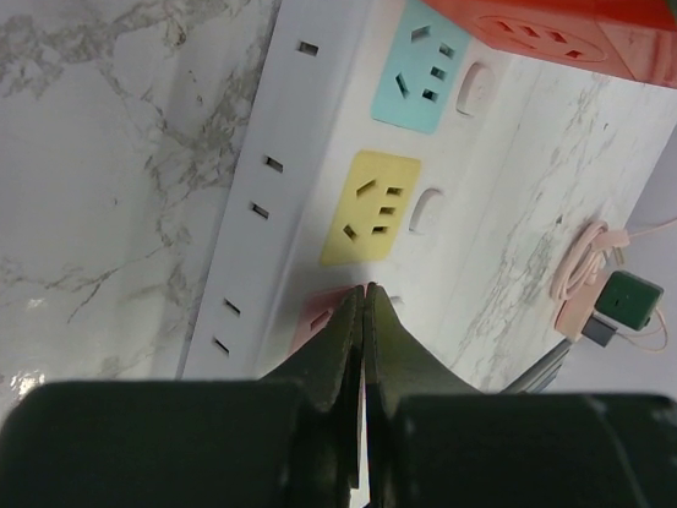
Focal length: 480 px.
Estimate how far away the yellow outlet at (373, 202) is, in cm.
13.9
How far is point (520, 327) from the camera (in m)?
0.48
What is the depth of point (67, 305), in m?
0.12
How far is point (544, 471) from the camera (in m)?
0.03
